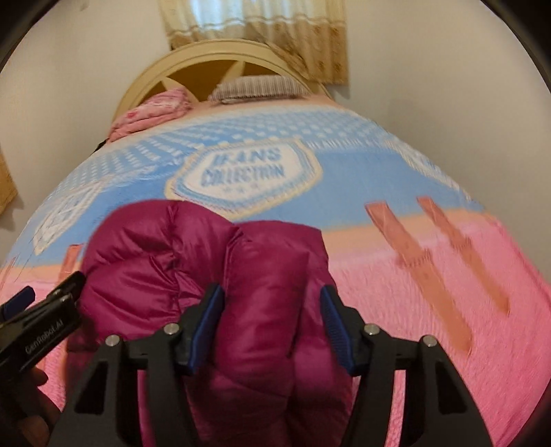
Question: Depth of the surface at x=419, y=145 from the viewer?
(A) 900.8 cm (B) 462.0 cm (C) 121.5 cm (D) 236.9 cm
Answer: (C)

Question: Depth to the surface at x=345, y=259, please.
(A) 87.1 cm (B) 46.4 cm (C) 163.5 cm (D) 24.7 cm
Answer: (D)

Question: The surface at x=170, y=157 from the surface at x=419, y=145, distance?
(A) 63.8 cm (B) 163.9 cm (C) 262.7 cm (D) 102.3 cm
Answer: (B)

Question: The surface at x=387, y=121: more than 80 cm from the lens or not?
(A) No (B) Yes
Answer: (B)

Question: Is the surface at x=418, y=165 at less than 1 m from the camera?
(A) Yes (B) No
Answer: (A)

